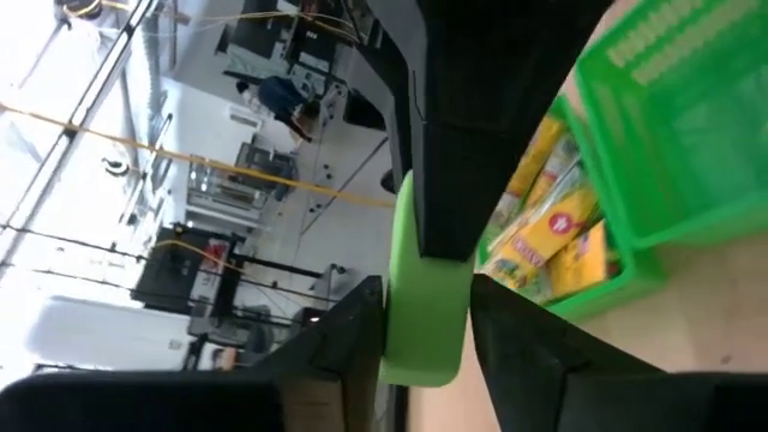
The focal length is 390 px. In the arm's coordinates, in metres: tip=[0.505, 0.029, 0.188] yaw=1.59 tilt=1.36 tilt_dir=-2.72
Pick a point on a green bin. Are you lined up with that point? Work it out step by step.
Green bin: pixel (673, 71)
Where the gripper would land if lowered vertically: (423, 287)
Error right in the picture ≈ 0.067 m
Error up in the picture ≈ 0.192 m
Picture right, in the arm's axes = (cos(yaw), sin(yaw)) = (cos(1.59), sin(1.59)) = (-0.019, 1.000)
Picture up, in the arm's axes = (-sin(yaw), cos(yaw)) = (-1.000, -0.019)
Move = error right × picture right + error up × picture up = 0.067 × (-0.019, 1.000) + 0.192 × (-1.000, -0.019) = (-0.193, 0.063) m
Target = tip + move = (0.505, 0.029) + (-0.193, 0.063) = (0.312, 0.092) m
Distance to move = √((-0.193)² + 0.063²) = 0.203 m
Lined up (within 0.02 m)? 0.203 ≥ 0.02, so no
